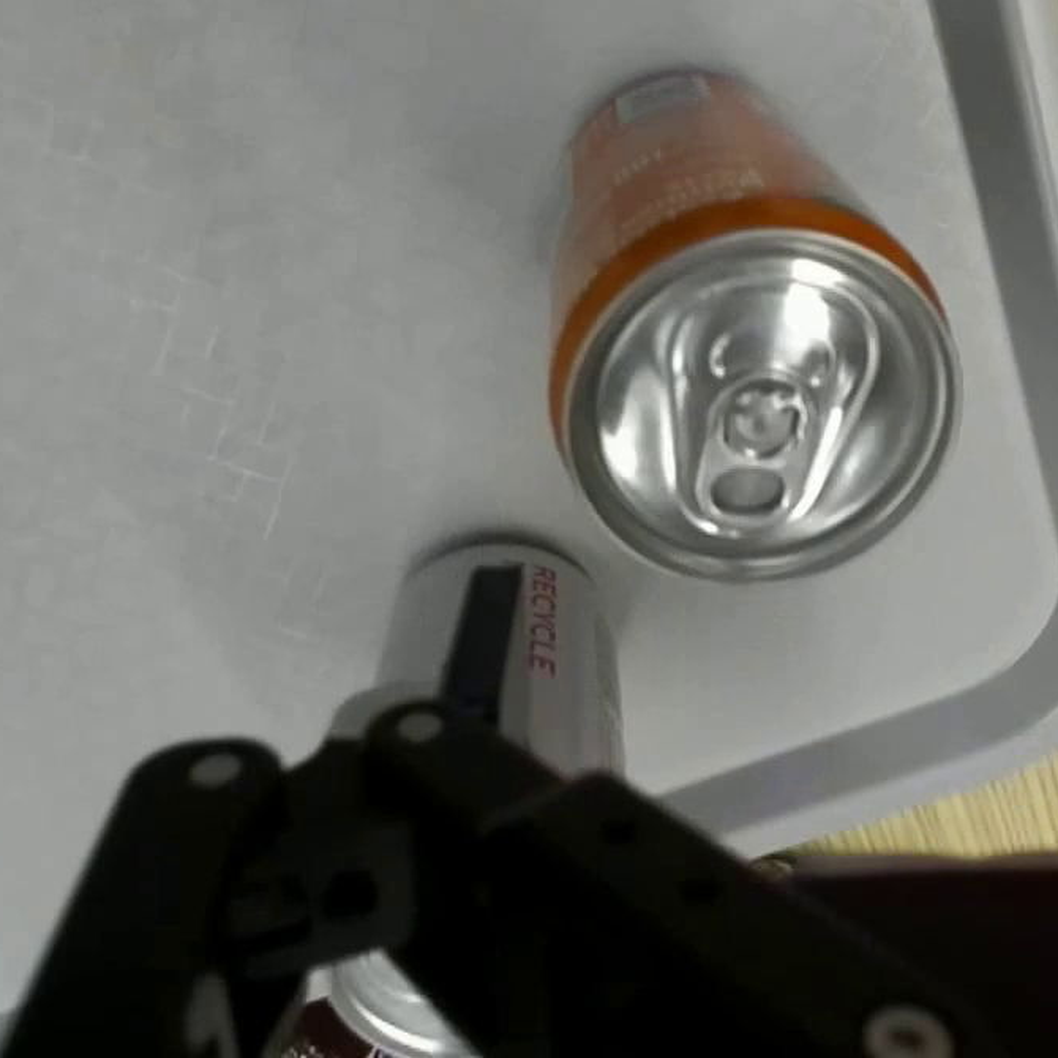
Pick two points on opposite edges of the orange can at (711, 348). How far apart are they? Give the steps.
True span ≈ 5.4 cm
Opposite edges: (574, 478), (861, 207)
Span in the image = √((861 - 574)² + (478 - 207)²) = 395 px
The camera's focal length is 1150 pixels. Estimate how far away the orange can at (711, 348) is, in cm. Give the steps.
Depth = focal length × true span / span in the image = 1150 × 5.4 / 395 = 15.7 cm
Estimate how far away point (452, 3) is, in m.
0.224
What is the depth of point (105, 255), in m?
0.243
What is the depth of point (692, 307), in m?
0.153
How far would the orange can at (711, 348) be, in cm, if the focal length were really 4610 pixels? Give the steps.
Depth = focal length × true span / span in the image = 4610 × 5.4 / 395 = 63.0 cm
